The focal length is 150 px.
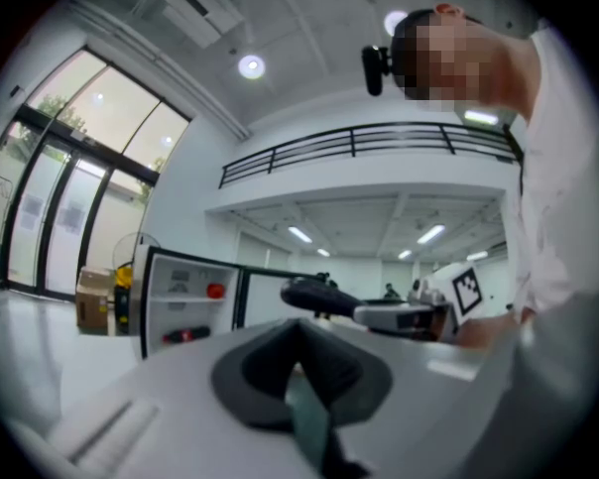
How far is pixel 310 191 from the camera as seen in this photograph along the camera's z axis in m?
2.059

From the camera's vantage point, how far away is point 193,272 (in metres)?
0.651

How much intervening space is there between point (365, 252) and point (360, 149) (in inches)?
169.41

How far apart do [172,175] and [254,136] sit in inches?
94.16

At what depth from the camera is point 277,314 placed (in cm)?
66.1

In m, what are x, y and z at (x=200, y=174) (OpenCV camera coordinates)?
(-2.263, -1.535, 2.923)

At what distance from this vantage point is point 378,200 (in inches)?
95.65

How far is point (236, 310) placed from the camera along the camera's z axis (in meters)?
0.632

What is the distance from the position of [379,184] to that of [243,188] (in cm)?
229.4

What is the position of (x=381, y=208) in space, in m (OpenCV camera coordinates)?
(1.604, -0.610, 2.717)

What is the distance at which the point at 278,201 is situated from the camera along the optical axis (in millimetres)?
2440

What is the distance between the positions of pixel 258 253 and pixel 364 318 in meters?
4.734

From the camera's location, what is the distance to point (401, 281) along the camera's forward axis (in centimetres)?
546.9

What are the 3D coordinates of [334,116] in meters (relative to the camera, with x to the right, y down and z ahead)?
(0.754, -2.600, 2.626)

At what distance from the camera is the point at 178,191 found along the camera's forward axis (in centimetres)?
249.5

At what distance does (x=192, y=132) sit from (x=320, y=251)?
5.426 m

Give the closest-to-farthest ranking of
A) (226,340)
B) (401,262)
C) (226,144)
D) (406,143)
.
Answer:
(226,340) → (406,143) → (226,144) → (401,262)

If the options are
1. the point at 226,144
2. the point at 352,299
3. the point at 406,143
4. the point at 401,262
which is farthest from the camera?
the point at 401,262

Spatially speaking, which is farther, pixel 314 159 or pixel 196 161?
pixel 196 161

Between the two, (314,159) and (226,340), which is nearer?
(226,340)

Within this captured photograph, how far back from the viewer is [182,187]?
258.6cm

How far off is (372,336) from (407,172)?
2.145m

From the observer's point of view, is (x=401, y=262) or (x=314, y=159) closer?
(x=314, y=159)
